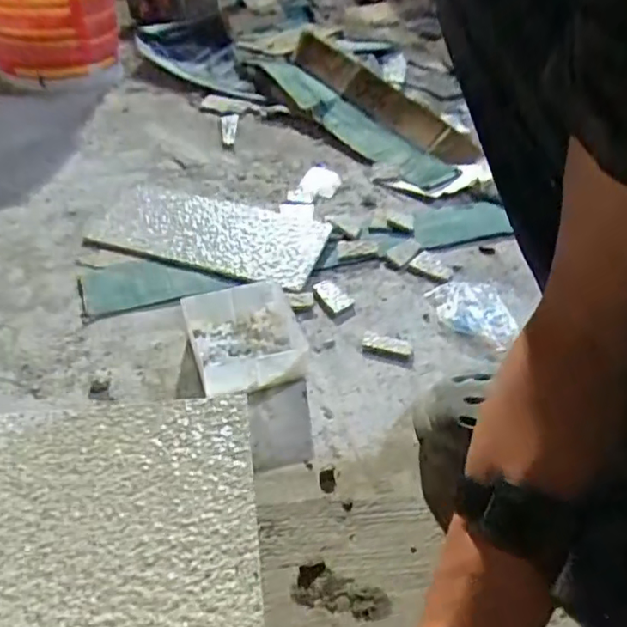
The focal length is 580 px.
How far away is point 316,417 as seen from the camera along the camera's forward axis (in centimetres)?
56.2

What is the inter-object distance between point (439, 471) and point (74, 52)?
1129mm

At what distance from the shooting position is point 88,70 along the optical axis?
112.2 centimetres

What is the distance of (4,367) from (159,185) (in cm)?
35.8

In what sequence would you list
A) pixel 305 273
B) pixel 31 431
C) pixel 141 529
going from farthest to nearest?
pixel 305 273 > pixel 31 431 > pixel 141 529

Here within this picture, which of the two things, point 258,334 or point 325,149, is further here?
point 325,149

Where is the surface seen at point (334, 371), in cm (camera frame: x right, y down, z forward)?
(2.2, 6.1, 61.4)

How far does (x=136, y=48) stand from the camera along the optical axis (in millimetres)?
1218

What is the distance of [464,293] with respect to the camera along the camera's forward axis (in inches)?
27.42

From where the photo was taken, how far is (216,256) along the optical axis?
72.6 cm

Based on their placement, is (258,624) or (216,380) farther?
(216,380)

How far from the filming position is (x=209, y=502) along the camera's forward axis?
1.282 feet

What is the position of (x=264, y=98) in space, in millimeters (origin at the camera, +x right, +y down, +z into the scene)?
(-93, -403, 1091)

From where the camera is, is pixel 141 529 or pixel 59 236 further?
pixel 59 236

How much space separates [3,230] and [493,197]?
26.90 inches

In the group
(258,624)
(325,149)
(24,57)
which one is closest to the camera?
(258,624)

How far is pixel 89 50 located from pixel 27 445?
39.28 inches

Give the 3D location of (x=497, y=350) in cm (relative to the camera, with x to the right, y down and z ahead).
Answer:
(20.3, 4.0, 64.2)

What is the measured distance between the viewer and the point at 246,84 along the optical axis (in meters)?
1.12

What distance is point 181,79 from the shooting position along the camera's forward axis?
116.4 centimetres

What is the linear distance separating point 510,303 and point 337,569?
1.286ft

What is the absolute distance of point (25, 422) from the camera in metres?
0.43

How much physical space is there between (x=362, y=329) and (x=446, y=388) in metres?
0.15
